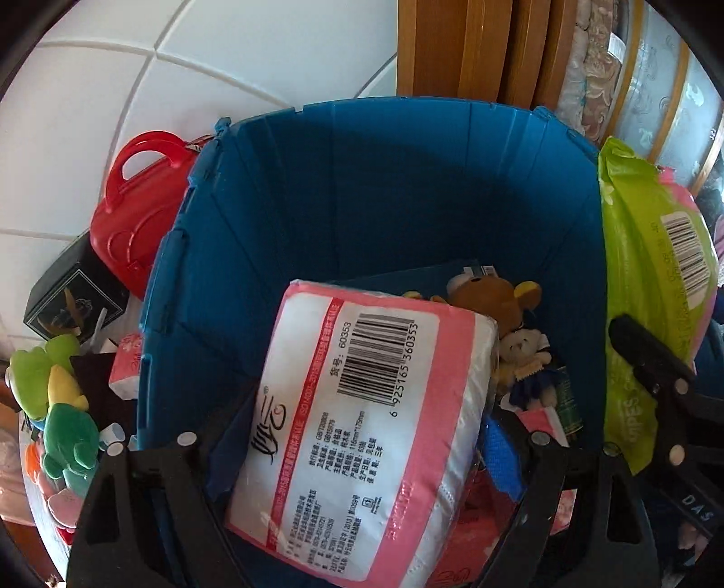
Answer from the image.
Find a red toy suitcase. Give the pixel, then the depth in m. Not visible? Then just say "missing". -> <135, 217>, 0.298 m
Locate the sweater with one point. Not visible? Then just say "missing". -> missing
